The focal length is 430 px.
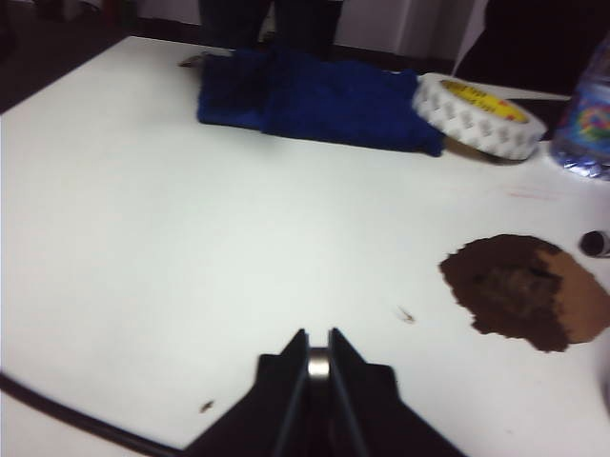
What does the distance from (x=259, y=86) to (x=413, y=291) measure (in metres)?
0.255

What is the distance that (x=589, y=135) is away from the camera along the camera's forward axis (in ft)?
1.193

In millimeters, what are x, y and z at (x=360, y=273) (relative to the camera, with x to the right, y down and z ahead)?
(28, 26, 238)

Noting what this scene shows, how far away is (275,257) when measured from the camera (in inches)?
9.40

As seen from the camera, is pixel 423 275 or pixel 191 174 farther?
pixel 191 174

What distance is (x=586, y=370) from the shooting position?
0.691ft

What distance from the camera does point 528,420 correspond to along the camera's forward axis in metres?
0.184

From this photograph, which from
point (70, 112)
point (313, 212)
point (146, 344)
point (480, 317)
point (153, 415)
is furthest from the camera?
point (70, 112)

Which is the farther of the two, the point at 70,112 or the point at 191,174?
the point at 70,112

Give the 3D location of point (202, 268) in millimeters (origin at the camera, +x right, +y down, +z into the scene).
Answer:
(-56, 21, 225)

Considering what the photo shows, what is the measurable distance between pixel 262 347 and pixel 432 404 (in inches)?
2.97

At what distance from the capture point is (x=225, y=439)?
0.187 feet

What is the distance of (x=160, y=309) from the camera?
0.200 metres

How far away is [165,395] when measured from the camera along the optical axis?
16.8 centimetres

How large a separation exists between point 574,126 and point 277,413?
40.0 centimetres

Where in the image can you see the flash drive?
(318, 363)

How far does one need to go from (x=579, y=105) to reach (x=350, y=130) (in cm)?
19.5

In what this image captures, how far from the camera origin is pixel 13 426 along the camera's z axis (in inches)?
5.87
